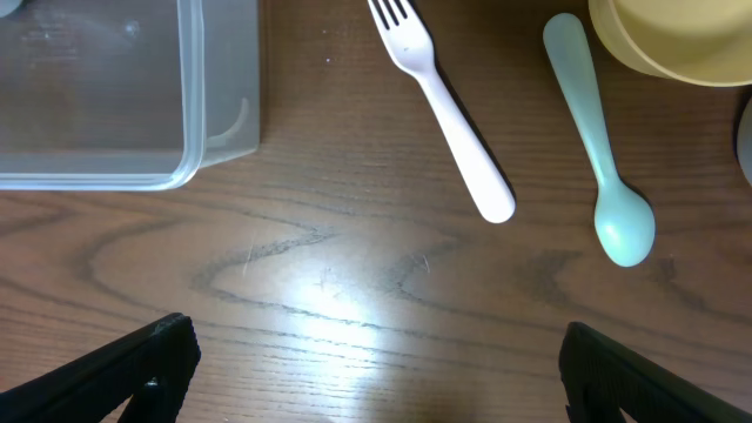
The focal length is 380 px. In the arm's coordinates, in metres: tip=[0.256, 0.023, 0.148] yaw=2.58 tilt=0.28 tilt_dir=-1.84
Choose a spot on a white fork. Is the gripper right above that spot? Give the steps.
White fork: at (405, 37)
Going straight down, the gripper lands at: (394, 223)
Gap right in the picture ≈ 0.005 m
Gap up in the picture ≈ 0.116 m
Picture right, in the arm's axes = (cos(yaw), sin(yaw)) = (cos(2.58), sin(2.58)) = (-0.846, 0.533)
Picture up, in the arm's axes = (-sin(yaw), cos(yaw)) = (-0.533, -0.846)
Move = gap right × picture right + gap up × picture up = 0.005 × (-0.846, 0.533) + 0.116 × (-0.533, -0.846) = (-0.066, -0.095) m
New position = tip + move = (0.256, 0.023) + (-0.066, -0.095) = (0.190, -0.072) m
Length of the move = √((-0.066)² + (-0.095)²) = 0.116 m
Lined up (within 0.02 m)? 0.116 ≥ 0.02, so no
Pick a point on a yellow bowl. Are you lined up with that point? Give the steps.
Yellow bowl: at (679, 40)
Going straight down, the gripper lands at: (394, 223)
Gap right in the picture ≈ 0.159 m
Gap up in the picture ≈ 0.111 m
Picture right, in the arm's axes = (cos(yaw), sin(yaw)) = (cos(2.58), sin(2.58)) = (-0.846, 0.533)
Picture up, in the arm's axes = (-sin(yaw), cos(yaw)) = (-0.533, -0.846)
Move = gap right × picture right + gap up × picture up = 0.159 × (-0.846, 0.533) + 0.111 × (-0.533, -0.846) = (-0.194, -0.009) m
New position = tip + move = (0.256, 0.023) + (-0.194, -0.009) = (0.062, 0.014) m
Length of the move = √((-0.194)² + (-0.009)²) = 0.194 m
Lined up (within 0.02 m)? 0.194 ≥ 0.02, so no
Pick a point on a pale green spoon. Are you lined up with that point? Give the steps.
Pale green spoon: at (625, 219)
Going straight down, the gripper lands at: (394, 223)
Gap right in the picture ≈ 0.141 m
Gap up in the picture ≈ 0.008 m
Picture right, in the arm's axes = (cos(yaw), sin(yaw)) = (cos(2.58), sin(2.58)) = (-0.846, 0.533)
Picture up, in the arm's axes = (-sin(yaw), cos(yaw)) = (-0.533, -0.846)
Move = gap right × picture right + gap up × picture up = 0.141 × (-0.846, 0.533) + 0.008 × (-0.533, -0.846) = (-0.124, 0.068) m
New position = tip + move = (0.256, 0.023) + (-0.124, 0.068) = (0.132, 0.091) m
Length of the move = √((-0.124)² + 0.068²) = 0.141 m
Lined up (within 0.02 m)? 0.141 ≥ 0.02, so no
